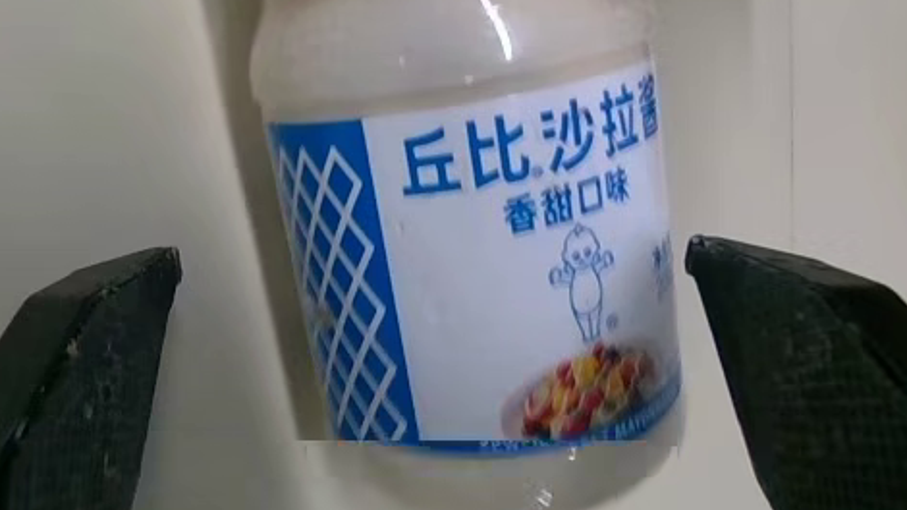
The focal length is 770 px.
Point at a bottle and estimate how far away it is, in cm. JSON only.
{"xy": [456, 78], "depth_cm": 8.6}
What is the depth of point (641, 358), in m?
0.10
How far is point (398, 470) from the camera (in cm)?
10.2
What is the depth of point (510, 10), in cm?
8.7
